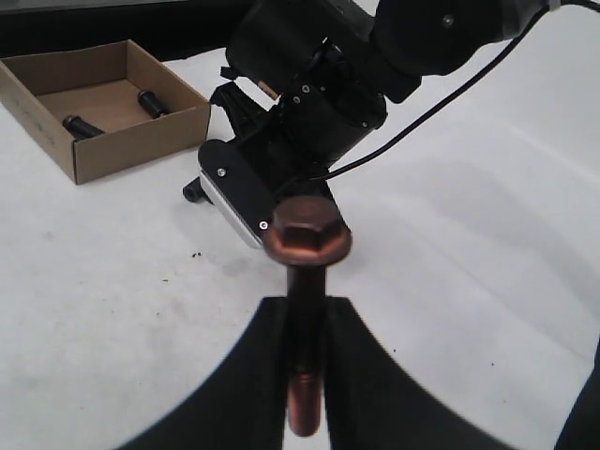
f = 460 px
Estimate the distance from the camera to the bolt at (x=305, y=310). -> approximately 0.104 m
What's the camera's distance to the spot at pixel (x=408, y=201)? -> approximately 0.528 m
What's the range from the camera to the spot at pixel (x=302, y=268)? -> approximately 0.098 m
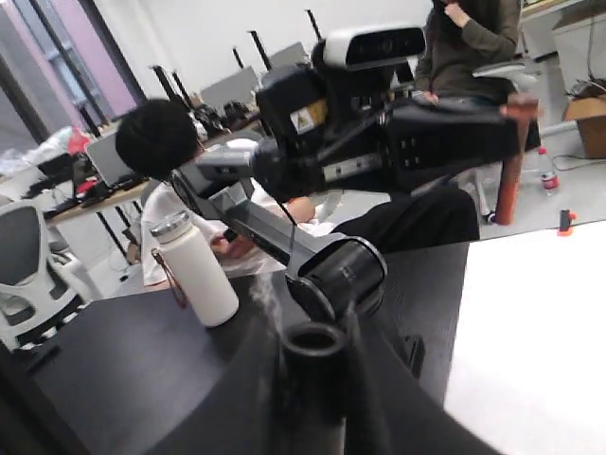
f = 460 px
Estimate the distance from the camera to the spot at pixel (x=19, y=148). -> approximately 3.467 m
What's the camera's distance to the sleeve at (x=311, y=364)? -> approximately 0.107 m
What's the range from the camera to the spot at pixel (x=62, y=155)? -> approximately 3.184 m
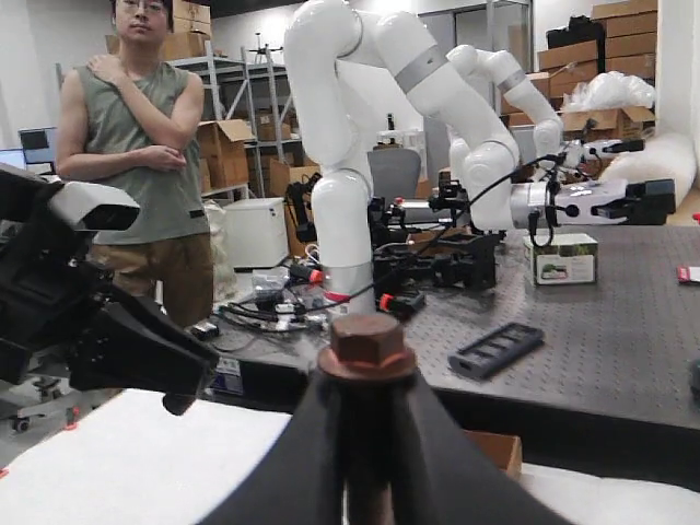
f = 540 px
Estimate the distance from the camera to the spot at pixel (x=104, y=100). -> approximately 1.740 m
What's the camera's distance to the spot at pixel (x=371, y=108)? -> approximately 5.078 m
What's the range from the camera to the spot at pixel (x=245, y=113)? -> approximately 4.734 m
